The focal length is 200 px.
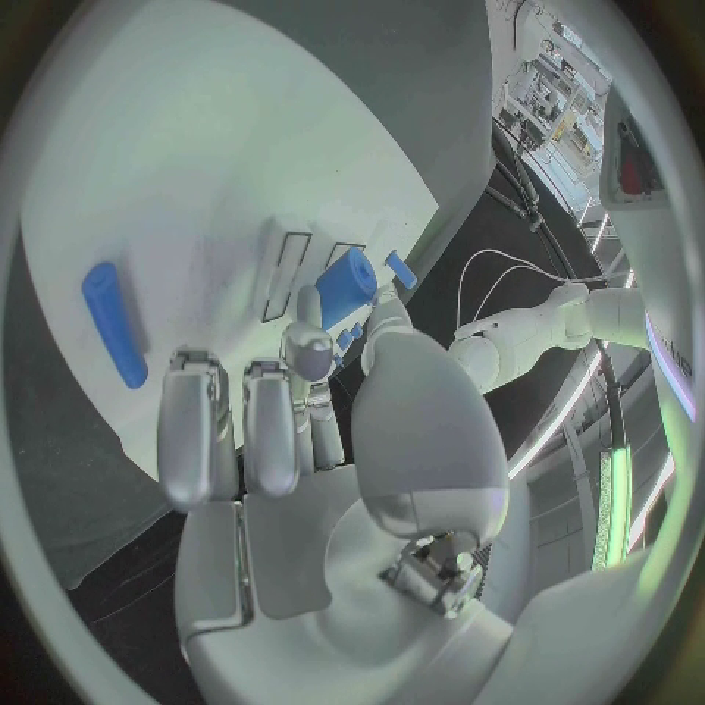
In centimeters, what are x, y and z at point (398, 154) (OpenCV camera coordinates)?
(4.3, -12.8, 12.7)

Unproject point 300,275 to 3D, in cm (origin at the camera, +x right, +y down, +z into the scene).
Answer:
(-3.0, -4.1, 12.8)

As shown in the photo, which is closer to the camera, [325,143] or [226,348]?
[325,143]

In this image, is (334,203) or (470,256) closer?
(334,203)

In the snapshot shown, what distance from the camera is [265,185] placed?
3.01 inches

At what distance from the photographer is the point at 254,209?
81 mm

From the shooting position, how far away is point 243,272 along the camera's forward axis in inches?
3.99

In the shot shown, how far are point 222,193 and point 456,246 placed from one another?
0.75 m

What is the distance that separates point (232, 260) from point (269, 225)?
0.081 ft

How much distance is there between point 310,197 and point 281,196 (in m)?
0.02

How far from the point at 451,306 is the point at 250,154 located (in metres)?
0.76

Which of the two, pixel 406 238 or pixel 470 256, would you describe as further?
pixel 470 256

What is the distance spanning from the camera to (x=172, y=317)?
0.08 meters

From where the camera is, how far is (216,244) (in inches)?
3.04

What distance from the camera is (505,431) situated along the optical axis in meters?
0.84

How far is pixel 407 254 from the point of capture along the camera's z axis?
311mm

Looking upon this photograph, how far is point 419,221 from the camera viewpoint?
0.25 meters
